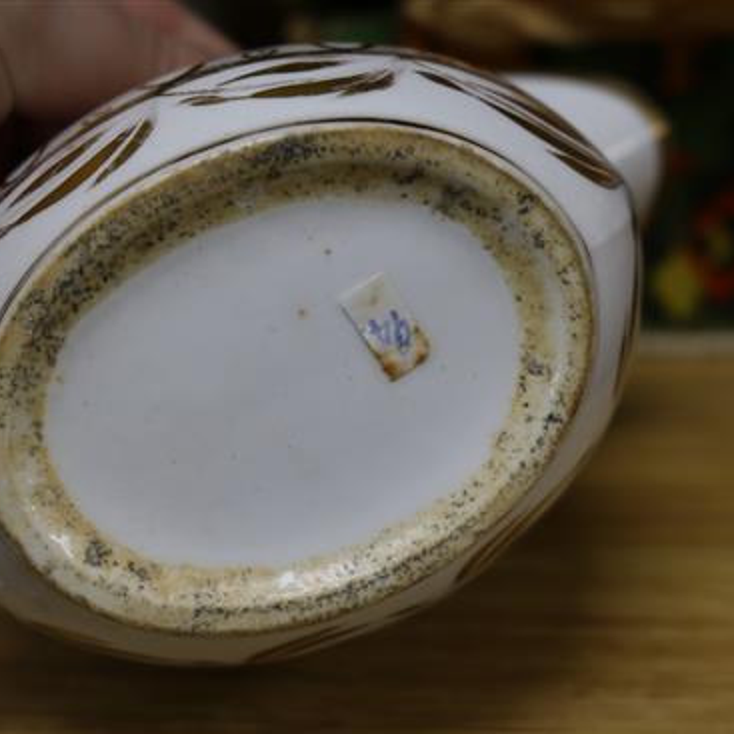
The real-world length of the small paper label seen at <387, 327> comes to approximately 17 millimetres.
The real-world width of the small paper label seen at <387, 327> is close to 9 millimetres.
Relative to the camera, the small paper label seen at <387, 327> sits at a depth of 309 millimetres.
